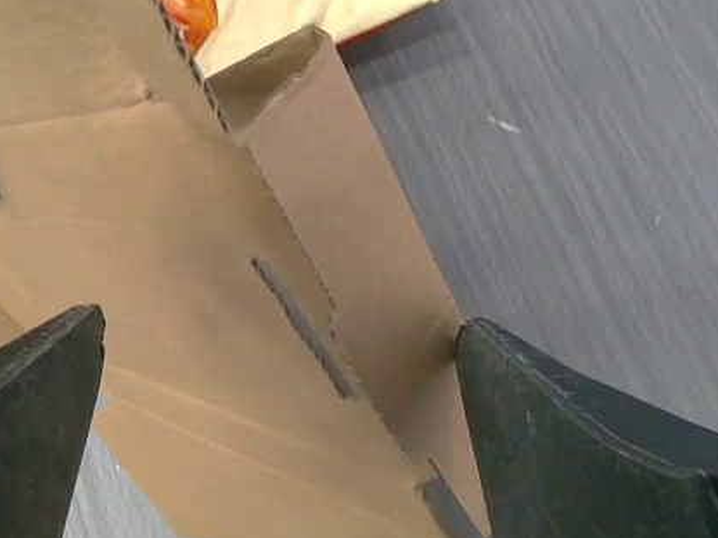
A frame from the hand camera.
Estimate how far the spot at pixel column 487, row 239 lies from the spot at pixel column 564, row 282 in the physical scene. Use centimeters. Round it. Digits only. 5
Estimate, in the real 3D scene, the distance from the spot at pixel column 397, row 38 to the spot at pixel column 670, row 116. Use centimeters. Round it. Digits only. 18
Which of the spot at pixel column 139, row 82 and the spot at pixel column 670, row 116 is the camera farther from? spot at pixel column 670, row 116
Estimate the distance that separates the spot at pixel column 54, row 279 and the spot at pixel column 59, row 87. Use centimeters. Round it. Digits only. 11
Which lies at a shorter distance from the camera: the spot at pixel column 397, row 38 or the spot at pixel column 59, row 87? spot at pixel column 59, row 87
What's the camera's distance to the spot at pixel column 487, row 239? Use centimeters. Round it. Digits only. 44
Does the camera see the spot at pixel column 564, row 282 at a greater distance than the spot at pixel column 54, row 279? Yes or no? yes
